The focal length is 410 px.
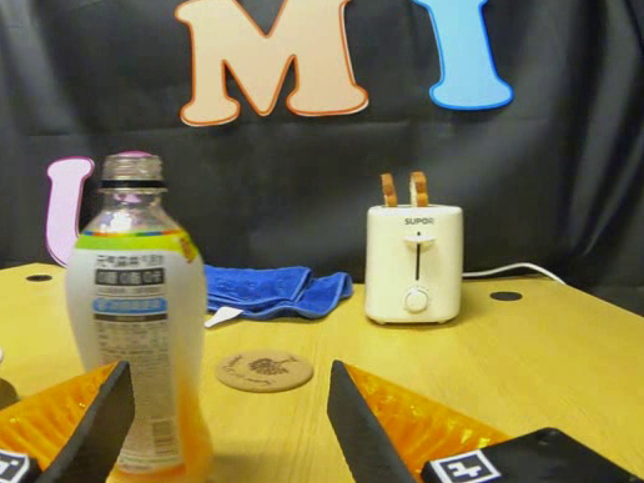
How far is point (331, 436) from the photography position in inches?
10.85

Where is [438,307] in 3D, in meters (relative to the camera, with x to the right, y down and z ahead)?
(0.155, 0.100, 0.504)

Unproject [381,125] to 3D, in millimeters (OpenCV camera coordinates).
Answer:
(119, -244, 722)

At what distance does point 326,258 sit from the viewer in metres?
0.785

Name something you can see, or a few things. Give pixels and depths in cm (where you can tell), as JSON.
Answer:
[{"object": "round brown coaster", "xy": [262, 371], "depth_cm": 39.2}, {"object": "white toaster", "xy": [413, 263], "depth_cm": 50.0}, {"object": "uncapped water bottle", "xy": [136, 322]}, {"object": "folded blue towel", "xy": [273, 288], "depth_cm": 67.5}]

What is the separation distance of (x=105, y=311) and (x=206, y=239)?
2.269ft

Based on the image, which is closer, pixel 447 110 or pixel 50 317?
pixel 50 317

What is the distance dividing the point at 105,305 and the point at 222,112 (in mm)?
698

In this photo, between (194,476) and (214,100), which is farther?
(214,100)

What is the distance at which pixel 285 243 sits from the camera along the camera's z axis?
79.1cm

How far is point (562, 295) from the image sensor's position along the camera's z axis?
0.594 m

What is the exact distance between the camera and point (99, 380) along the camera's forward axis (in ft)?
0.398

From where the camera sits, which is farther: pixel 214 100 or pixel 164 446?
pixel 214 100

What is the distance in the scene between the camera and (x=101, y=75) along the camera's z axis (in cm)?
75.0

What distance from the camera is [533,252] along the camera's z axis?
720 millimetres

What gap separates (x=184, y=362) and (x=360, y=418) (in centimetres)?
8.4

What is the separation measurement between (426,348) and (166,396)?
35.1 cm

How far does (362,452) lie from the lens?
4.33 inches
